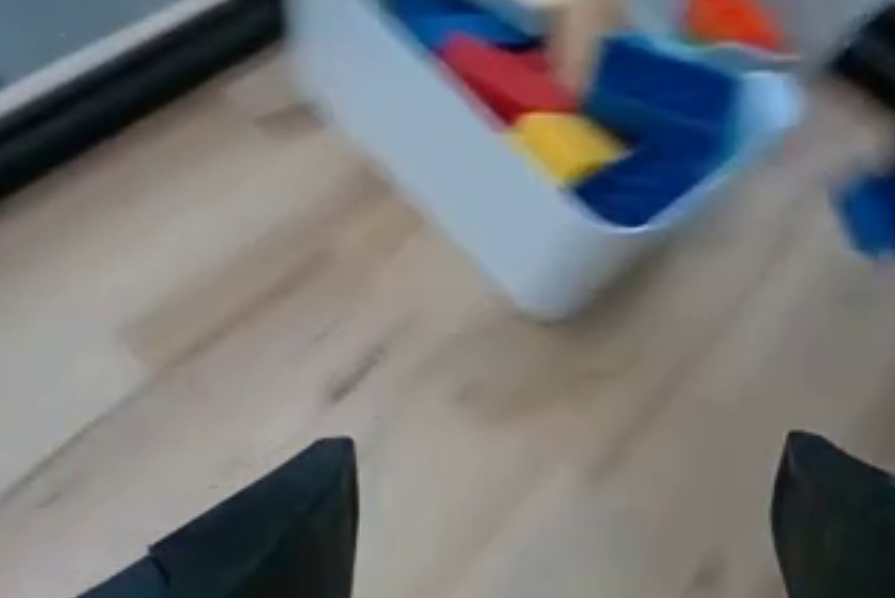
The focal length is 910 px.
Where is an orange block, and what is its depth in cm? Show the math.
Position in the image: (728, 18)
Endpoints: (684, 4), (776, 17)
Size in the image = √((776 - 684)² + (17 - 4)²) = 93 px
True size ≈ 5.3 cm
Distance = focal length · true size / size in the image = 910 · 5.3 / 93 = 51.9 cm
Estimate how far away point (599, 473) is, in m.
0.363
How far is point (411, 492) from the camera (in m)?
0.338
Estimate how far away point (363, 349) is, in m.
0.363
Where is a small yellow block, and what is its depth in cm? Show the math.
Position in the image: (570, 147)
Endpoints: (538, 113), (595, 170)
Size in the image = √((595 - 538)² + (170 - 113)²) = 81 px
True size ≈ 3.3 cm
Distance = focal length · true size / size in the image = 910 · 3.3 / 81 = 37.1 cm
